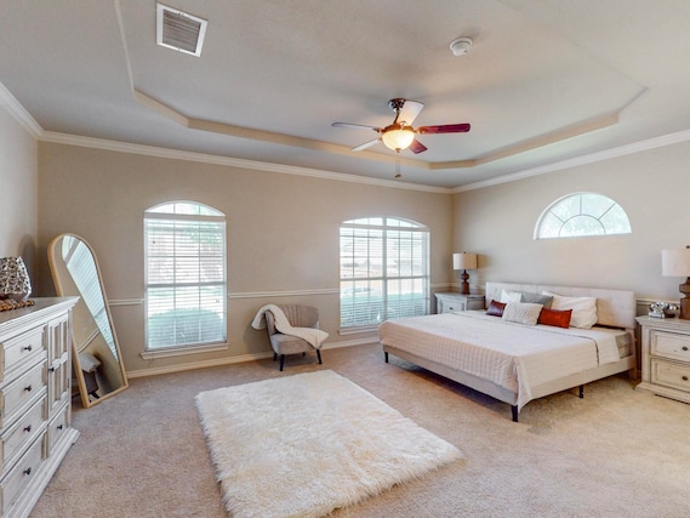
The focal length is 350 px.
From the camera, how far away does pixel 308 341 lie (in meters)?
4.49

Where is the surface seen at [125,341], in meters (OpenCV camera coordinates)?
(-2.61, 0.98, 4.29)

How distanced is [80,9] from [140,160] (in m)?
2.64

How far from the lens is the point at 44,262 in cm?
388

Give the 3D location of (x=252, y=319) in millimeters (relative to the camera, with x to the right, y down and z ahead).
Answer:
(-1280, 847, 4954)

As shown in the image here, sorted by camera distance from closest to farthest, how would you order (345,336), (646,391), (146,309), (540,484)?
(540,484), (646,391), (146,309), (345,336)

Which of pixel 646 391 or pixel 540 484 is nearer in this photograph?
pixel 540 484

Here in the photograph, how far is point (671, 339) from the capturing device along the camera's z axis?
11.3ft

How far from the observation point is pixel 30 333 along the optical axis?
86.3 inches

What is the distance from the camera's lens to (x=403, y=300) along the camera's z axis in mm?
6289

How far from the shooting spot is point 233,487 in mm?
2192

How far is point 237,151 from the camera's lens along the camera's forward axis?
14.6ft

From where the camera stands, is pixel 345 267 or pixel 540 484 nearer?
pixel 540 484

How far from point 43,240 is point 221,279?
1884 mm

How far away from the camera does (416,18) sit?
208 cm

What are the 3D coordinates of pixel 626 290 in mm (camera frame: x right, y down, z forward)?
(3414, 381, 4124)

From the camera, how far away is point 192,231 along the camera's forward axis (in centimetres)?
464

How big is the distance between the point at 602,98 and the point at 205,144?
13.6 feet

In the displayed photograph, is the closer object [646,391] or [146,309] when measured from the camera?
[646,391]

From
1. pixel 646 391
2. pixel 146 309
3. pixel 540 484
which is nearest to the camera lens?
pixel 540 484

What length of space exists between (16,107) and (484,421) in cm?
492

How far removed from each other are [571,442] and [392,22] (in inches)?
129

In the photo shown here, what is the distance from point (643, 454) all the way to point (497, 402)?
1.17 metres
